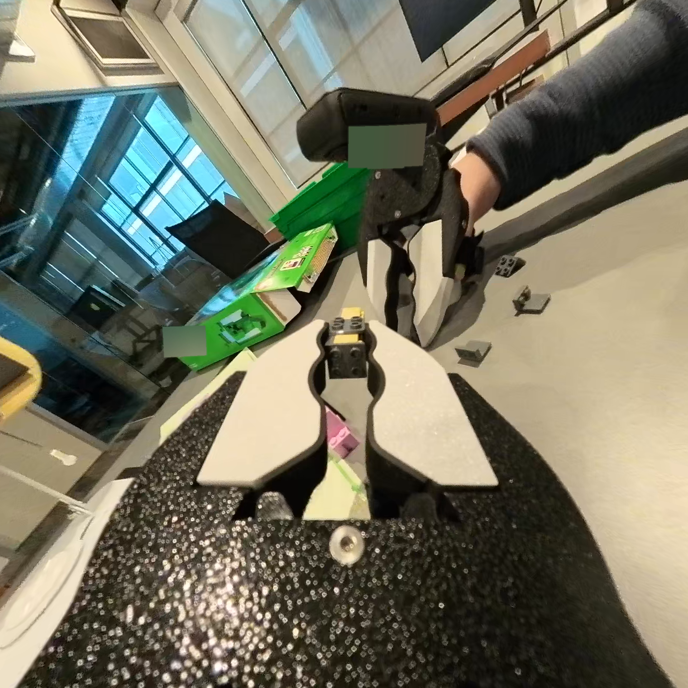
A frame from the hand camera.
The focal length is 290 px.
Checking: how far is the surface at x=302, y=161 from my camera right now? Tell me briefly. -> The surface at x=302, y=161 is at a depth of 397.1 cm.
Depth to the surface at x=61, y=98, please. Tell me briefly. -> From where the picture was taken, the surface at x=61, y=98 is about 242.9 cm away.
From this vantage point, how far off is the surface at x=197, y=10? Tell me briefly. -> From the lens, the surface at x=197, y=10 is about 319.3 cm away.
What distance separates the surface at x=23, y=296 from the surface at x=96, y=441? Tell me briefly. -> From the surface at x=23, y=296 to the surface at x=96, y=441 it is 172.5 cm.
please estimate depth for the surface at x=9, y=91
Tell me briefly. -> The camera is separated from the surface at x=9, y=91 by 210.7 cm.
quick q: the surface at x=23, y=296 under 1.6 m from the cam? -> No
